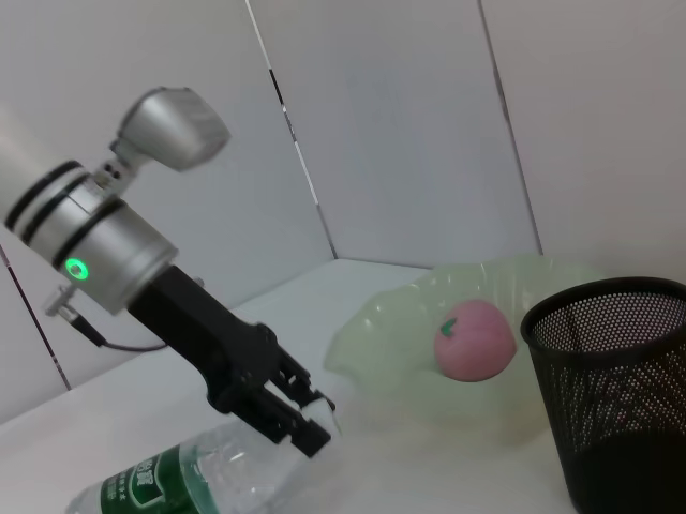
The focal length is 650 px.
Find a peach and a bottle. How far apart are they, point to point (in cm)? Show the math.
Peach: pixel (477, 338), depth ≈ 48.7 cm
Bottle: pixel (183, 480), depth ≈ 37.1 cm
Offset in the image plane ≈ 20.1 cm
Depth offset = 48.7 − 37.1 = 11.6 cm
Straight-line distance = √(offset in the image plane² + depth offset²) = √(20.1² + 11.6²) = 23.2 cm
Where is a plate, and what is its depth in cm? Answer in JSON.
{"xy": [375, 343], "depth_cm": 53.6}
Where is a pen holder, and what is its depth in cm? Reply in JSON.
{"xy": [611, 397], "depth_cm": 29.4}
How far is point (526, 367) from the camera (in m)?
0.408
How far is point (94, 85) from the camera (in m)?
0.769
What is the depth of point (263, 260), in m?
0.903
